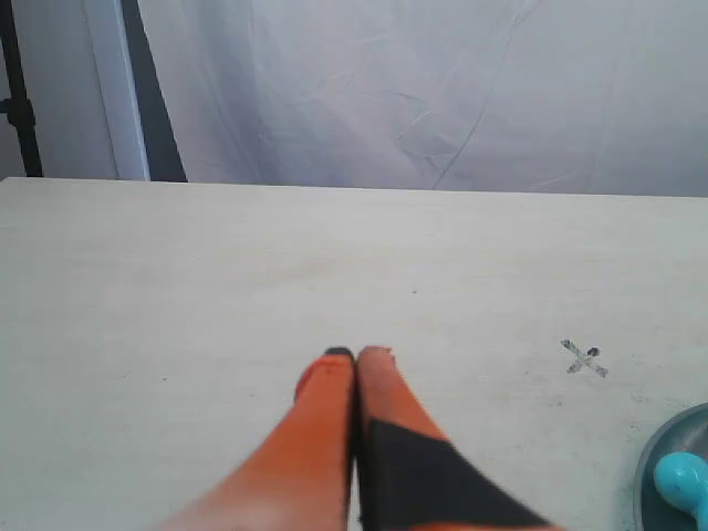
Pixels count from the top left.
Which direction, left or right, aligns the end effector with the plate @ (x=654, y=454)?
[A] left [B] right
B
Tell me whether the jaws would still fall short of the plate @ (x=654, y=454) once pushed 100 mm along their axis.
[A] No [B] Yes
B
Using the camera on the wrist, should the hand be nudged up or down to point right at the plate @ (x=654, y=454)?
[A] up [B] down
B
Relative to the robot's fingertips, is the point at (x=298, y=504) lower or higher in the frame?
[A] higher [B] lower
B
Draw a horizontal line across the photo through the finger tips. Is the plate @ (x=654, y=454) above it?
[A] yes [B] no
B
